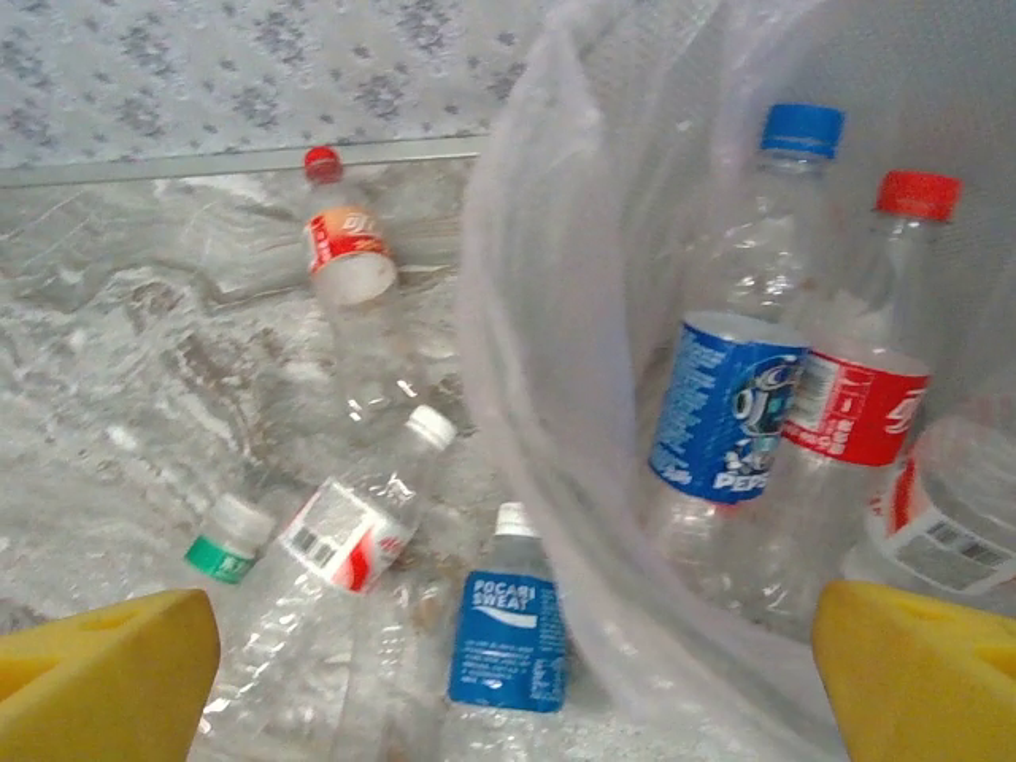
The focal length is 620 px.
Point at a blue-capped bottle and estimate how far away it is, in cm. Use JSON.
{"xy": [756, 281], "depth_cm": 28.4}
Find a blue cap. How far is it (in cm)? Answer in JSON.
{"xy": [805, 127], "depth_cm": 24.8}
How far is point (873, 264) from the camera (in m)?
0.278
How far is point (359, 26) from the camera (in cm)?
46.5
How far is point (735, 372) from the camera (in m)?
0.268
